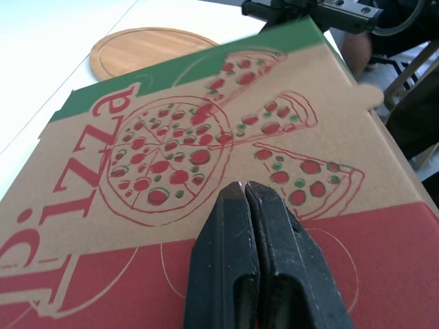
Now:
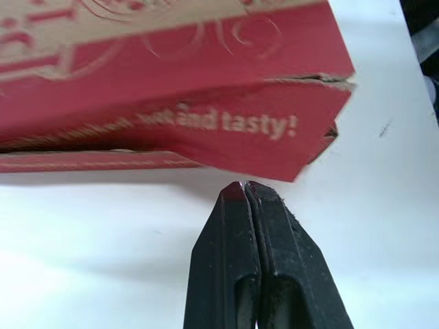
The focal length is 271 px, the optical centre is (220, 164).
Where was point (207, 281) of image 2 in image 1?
on the gripper
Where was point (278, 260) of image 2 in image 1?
on the gripper
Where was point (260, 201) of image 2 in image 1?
on the gripper
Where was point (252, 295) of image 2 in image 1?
on the gripper
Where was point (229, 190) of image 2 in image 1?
on the gripper
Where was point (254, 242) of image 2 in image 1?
on the gripper
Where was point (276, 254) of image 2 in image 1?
on the gripper
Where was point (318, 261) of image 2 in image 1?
on the gripper
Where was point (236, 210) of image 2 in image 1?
on the gripper
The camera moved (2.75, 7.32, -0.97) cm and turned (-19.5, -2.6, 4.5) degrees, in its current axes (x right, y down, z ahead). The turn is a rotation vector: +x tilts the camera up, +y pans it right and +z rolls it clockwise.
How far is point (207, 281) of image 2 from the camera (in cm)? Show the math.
Match in image 1: it moves with the camera, so can't triangulate
Depth by eye ≈ 5.8 cm
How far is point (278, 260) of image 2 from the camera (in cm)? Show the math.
Match in image 1: it moves with the camera, so can't triangulate
Depth by eye ≈ 6.0 cm
